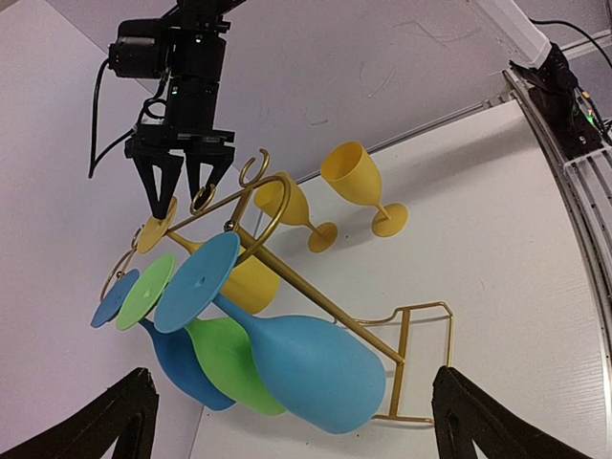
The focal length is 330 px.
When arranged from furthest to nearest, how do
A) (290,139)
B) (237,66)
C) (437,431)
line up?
1. (290,139)
2. (237,66)
3. (437,431)

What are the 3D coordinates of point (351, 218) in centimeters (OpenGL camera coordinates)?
(11.0, 1.1, -65.9)

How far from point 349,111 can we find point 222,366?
630 mm

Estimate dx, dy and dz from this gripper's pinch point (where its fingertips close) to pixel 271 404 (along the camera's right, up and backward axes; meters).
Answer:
(-0.024, -0.115, -0.178)

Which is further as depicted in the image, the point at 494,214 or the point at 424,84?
the point at 424,84

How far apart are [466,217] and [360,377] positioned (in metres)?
0.361

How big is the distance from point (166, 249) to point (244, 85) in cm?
41.7

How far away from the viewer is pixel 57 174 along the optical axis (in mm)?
531

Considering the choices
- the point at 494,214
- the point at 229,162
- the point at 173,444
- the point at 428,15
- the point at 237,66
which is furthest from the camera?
the point at 237,66

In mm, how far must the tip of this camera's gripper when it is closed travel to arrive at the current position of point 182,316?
98

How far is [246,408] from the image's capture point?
539 mm

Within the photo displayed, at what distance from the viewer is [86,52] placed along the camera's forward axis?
0.618 m

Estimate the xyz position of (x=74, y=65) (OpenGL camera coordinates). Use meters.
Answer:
(-0.533, 0.379, -0.589)

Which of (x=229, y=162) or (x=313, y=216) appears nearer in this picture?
(x=229, y=162)

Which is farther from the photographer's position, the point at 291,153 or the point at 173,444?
the point at 291,153

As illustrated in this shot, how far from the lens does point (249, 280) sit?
392 millimetres

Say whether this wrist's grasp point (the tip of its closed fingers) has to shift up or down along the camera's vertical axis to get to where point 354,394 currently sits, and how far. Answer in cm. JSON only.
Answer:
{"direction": "down", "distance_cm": 7.3}

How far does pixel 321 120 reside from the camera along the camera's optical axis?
2.485 feet

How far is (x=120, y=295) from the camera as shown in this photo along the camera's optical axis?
0.283 m

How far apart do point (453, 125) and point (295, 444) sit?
667 mm

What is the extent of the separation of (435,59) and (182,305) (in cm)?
65.7

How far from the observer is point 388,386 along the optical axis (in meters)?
0.403

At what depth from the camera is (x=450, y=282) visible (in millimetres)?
434

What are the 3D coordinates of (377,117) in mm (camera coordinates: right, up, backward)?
(186, 249, -717)

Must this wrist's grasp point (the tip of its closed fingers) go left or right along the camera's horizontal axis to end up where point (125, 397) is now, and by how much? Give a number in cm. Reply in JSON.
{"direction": "left", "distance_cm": 4.8}

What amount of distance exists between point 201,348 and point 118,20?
0.758m

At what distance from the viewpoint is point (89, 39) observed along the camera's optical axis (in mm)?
627
